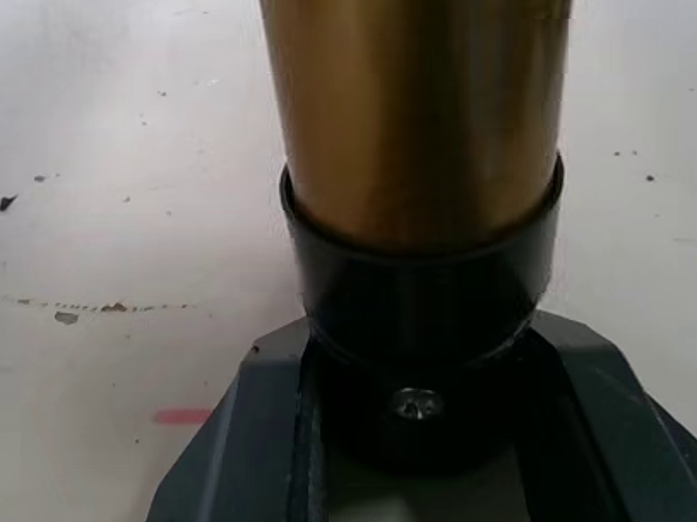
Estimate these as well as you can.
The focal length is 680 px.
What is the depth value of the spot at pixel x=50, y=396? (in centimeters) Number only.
10.2
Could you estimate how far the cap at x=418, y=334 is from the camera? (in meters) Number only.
0.069
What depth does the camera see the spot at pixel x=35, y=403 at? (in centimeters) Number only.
10.1
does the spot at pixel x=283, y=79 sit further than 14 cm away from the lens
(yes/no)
No.
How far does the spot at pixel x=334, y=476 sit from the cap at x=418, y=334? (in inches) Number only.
1.2
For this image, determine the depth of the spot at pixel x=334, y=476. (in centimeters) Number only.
9.0
